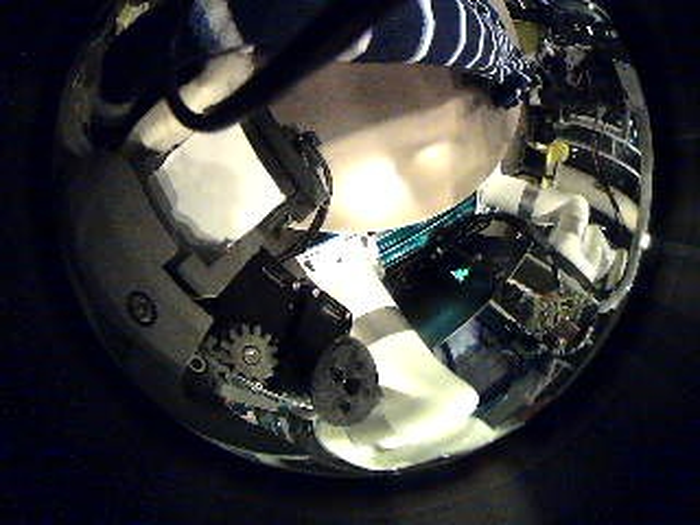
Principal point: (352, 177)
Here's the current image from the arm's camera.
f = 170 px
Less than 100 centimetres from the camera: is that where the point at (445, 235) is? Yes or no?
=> yes
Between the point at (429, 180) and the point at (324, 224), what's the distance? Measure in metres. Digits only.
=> 0.161
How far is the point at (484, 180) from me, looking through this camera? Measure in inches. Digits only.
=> 11.5
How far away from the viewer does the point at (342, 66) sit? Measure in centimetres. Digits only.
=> 15.1
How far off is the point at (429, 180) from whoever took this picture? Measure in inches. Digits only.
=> 9.1
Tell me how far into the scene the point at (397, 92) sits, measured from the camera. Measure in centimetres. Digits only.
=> 17.8
